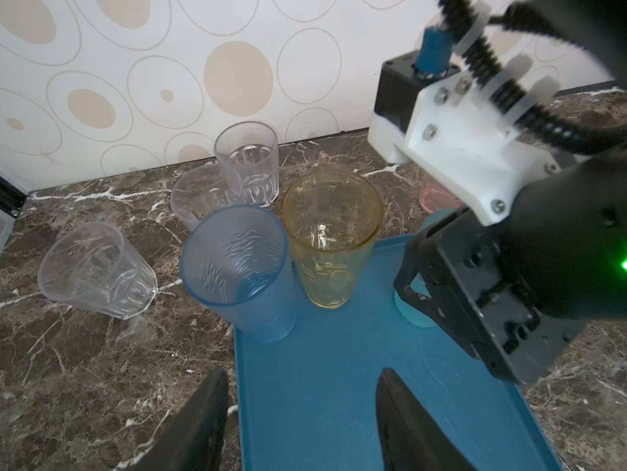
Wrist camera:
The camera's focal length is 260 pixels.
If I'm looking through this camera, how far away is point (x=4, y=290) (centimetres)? 33.8 centimetres
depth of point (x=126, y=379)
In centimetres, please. 28.3 centimetres
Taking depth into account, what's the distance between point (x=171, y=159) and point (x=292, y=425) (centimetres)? 44.5 centimetres
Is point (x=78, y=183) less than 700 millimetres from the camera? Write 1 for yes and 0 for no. 1
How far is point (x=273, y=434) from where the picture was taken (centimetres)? 25.3 centimetres
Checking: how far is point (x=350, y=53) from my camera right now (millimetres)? 416 millimetres
